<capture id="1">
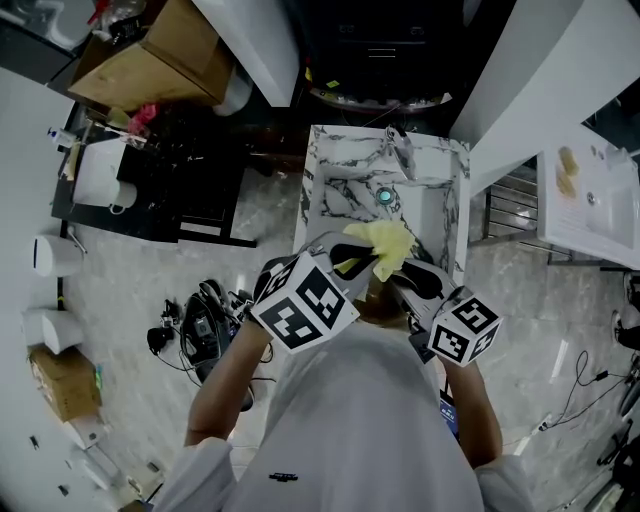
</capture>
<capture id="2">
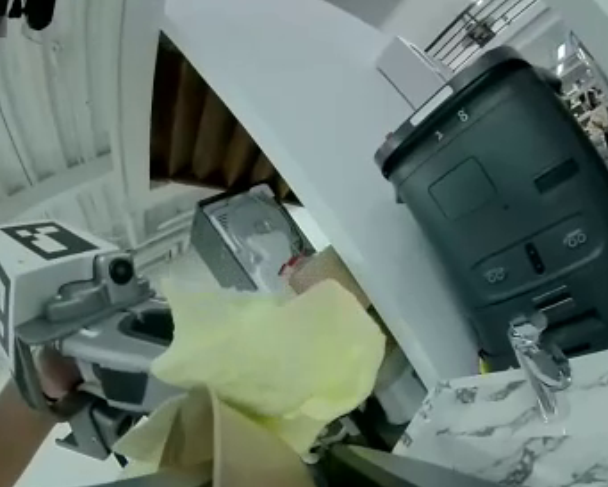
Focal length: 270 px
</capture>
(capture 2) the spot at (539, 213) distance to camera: 549 millimeters
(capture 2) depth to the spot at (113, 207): 2357 millimeters
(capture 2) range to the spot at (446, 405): 388 millimeters
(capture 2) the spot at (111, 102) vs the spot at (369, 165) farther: The spot at (111, 102)
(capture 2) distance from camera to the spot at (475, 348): 947 millimeters
